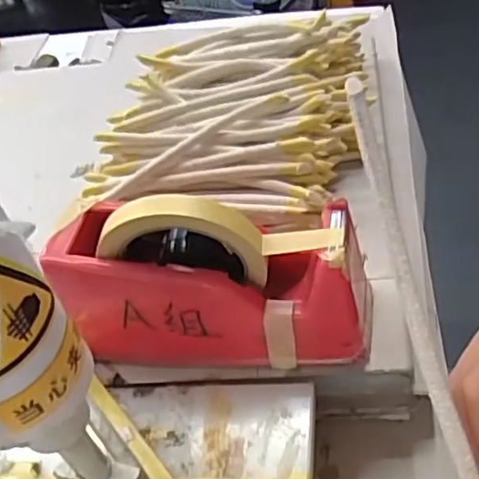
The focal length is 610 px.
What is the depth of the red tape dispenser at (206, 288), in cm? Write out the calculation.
Opposite edges: (47, 278), (368, 284)
Real span ≈ 20.4 cm
Span in pixels = sqrt((368 - 47)^2 + (284 - 278)^2) = 321 px
Distance from the camera = focal length * real span / span in pixels = 610 * 20.4 / 321 = 38.8 cm
